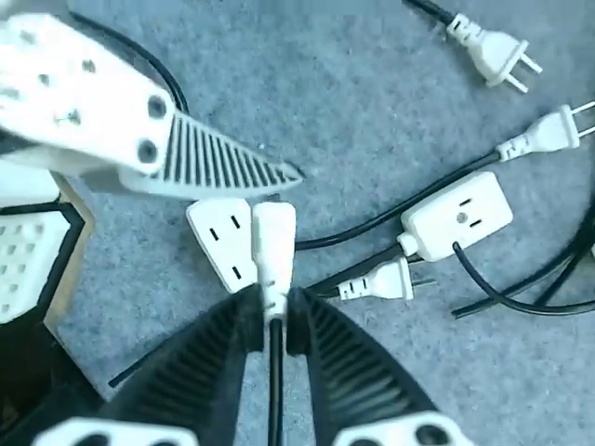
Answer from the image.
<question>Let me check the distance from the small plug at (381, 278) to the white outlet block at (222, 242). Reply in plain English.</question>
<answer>Just about 8.3 cm.</answer>
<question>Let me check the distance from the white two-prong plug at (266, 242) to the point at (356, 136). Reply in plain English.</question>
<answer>Just about 11.8 cm.</answer>
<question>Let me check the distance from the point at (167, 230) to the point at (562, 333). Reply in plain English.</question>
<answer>Just about 22.5 cm.</answer>
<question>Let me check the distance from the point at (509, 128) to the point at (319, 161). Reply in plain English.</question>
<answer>Just about 10.3 cm.</answer>
